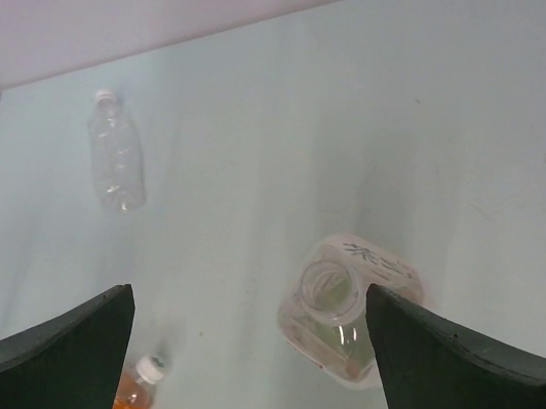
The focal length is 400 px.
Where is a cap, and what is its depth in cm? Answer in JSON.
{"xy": [150, 366], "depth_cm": 45.8}
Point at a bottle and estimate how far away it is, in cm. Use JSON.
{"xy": [118, 178], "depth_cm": 60.0}
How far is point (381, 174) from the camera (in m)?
0.432
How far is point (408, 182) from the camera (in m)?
0.416
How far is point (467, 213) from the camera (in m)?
0.384
